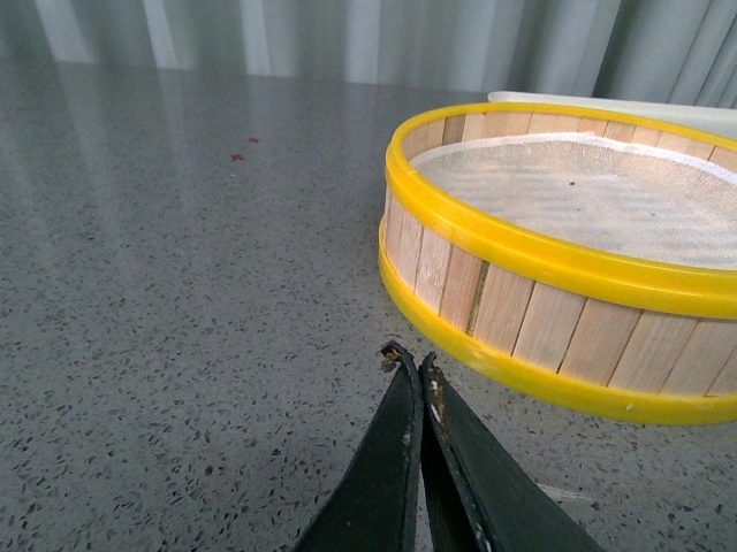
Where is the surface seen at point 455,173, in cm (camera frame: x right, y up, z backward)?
(5.7, 7.2, -30.0)

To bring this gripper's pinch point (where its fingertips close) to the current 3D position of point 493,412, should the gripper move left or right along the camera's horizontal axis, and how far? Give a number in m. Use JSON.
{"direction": "right", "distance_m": 0.040}

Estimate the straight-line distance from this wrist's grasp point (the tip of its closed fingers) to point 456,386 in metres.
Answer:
0.092

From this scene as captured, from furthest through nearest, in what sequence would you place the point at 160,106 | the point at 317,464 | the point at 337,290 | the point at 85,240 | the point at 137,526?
the point at 160,106
the point at 85,240
the point at 337,290
the point at 317,464
the point at 137,526

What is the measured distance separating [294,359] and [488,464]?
135mm

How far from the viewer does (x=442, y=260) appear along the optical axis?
186 mm

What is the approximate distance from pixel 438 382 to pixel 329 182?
11.33 inches

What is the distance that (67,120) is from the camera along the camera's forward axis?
1.495 ft

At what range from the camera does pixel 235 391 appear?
0.178 m

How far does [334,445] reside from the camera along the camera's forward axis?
6.32 inches

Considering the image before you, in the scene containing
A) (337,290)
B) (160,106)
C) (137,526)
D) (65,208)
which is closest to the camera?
(137,526)

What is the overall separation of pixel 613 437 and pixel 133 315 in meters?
0.210

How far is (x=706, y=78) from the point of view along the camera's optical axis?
634 millimetres

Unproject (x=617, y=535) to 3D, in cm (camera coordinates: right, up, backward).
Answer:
(7.7, -7.7, -13.9)

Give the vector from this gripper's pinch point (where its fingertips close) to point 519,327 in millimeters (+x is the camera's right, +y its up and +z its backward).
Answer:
(49, 5, -72)

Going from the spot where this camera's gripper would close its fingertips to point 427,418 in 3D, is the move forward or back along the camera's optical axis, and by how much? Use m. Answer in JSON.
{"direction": "back", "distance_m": 0.020}

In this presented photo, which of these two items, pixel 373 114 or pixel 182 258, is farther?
pixel 373 114

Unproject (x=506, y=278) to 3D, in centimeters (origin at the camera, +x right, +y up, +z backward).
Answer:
(5.0, 0.1, -16.7)

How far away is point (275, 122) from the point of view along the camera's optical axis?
0.491 meters

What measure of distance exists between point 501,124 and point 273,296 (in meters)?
0.203

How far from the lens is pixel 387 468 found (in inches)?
2.68

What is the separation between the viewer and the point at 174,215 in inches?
11.70

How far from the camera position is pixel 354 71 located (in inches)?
26.65

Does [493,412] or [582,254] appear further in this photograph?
[493,412]

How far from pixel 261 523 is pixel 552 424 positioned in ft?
0.361

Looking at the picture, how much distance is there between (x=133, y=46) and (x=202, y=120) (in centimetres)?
33.5

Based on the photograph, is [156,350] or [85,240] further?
[85,240]
